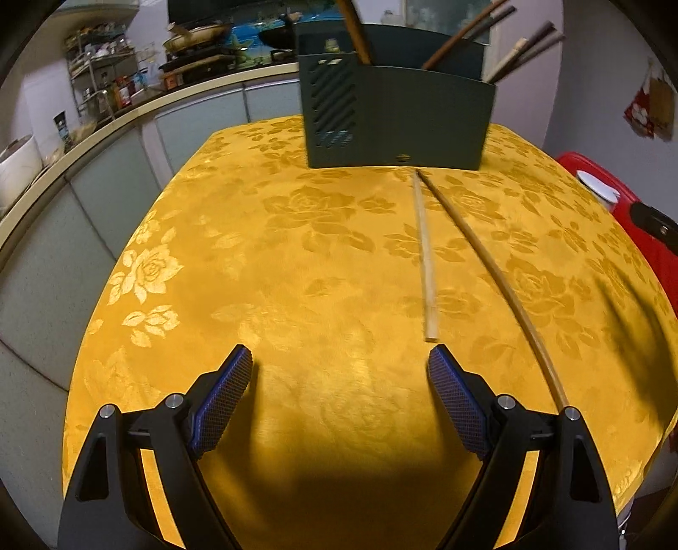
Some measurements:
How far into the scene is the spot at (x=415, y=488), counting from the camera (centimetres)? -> 8.4 centimetres.
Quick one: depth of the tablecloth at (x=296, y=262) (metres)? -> 0.174 metres.
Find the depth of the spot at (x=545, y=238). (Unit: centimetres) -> 18.7 centimetres.
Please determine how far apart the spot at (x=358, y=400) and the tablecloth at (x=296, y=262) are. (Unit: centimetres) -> 9.8 centimetres.
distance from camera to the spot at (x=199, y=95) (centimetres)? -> 64.7 centimetres.
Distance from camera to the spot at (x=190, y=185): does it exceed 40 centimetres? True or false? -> False.
